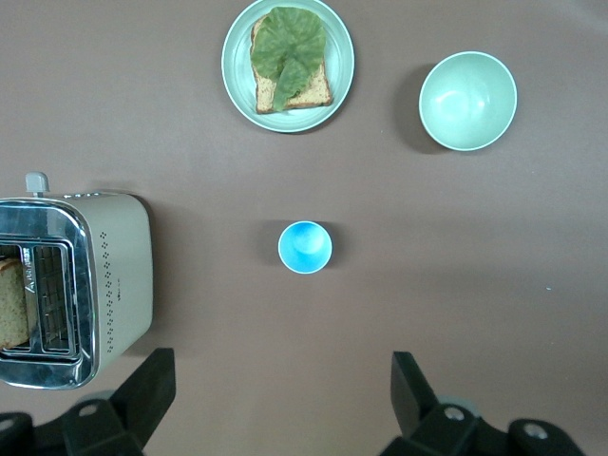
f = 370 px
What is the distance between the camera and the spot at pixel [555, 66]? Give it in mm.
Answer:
The spot at pixel [555, 66] sits about 551 mm away.
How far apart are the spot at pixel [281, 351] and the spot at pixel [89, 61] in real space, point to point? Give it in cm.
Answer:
Just about 57 cm.
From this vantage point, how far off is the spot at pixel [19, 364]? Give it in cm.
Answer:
Estimated at 47 cm.
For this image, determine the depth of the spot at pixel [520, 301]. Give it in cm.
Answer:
Approximately 61 cm.
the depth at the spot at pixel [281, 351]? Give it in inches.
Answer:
I'd say 25 in.
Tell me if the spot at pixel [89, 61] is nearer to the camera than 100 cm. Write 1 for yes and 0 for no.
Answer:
1
